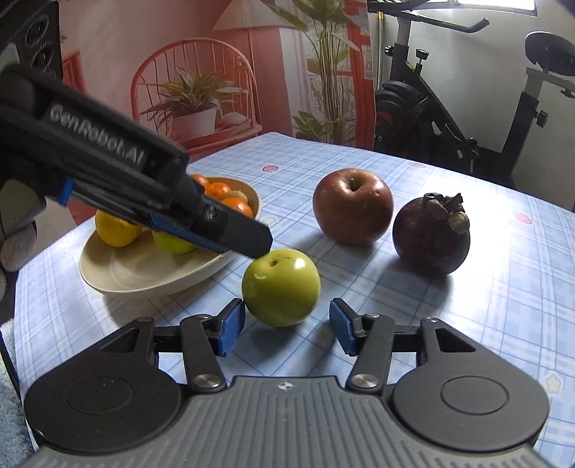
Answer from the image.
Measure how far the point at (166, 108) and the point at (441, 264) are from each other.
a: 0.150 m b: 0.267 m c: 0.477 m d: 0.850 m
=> d
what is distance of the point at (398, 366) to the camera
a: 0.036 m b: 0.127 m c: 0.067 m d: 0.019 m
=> b
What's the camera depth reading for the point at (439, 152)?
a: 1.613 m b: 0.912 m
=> b
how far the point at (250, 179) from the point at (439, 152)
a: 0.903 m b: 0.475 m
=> a
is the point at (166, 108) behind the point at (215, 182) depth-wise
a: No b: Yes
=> b
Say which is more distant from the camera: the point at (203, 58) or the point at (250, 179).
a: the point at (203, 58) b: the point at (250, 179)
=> a
